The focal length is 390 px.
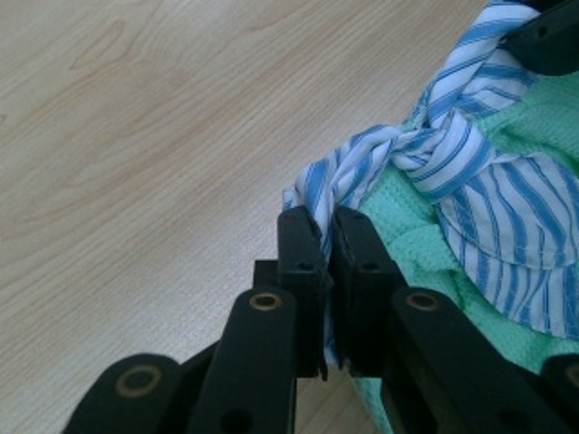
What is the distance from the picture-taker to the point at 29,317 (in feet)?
0.504

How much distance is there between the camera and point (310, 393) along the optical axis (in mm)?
150

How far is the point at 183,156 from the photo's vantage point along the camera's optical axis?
17.6cm

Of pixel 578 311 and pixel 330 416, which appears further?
pixel 330 416

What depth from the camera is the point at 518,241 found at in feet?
0.411

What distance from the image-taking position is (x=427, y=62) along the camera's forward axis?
0.645 feet

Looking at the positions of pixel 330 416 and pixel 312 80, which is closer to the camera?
pixel 330 416

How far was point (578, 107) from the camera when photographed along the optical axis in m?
0.133

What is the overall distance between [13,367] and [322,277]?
0.143 m

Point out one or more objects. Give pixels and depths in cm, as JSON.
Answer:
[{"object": "knot", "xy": [440, 149], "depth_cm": 10.3}]

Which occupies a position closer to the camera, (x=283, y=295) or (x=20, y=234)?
(x=283, y=295)

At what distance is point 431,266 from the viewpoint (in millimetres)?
116

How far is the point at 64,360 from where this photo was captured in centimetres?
15.0

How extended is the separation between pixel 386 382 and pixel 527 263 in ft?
0.258

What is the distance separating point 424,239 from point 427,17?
0.147m

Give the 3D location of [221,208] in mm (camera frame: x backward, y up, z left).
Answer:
(-170, 4, 30)

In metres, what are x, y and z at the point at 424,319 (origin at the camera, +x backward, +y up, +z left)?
(-0.064, -0.017, -0.022)

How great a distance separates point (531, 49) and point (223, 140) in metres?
0.121
